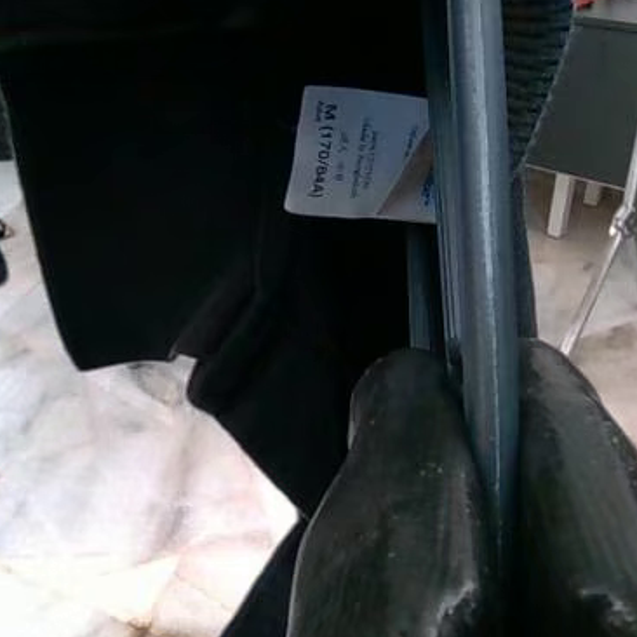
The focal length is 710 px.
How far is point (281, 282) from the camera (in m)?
0.151
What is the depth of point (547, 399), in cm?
7.2
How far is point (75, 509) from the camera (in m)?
1.152
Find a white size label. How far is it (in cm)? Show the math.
Position in the image: (361, 154)
Endpoints: (359, 218), (367, 91)
Apparent size = sqrt((367 - 359)^2 + (218 - 91)^2) = 127 px
True size ≈ 2.1 cm
Distance = focal length * true size / apparent size = 710 * 2.1 / 127 = 11.7 cm
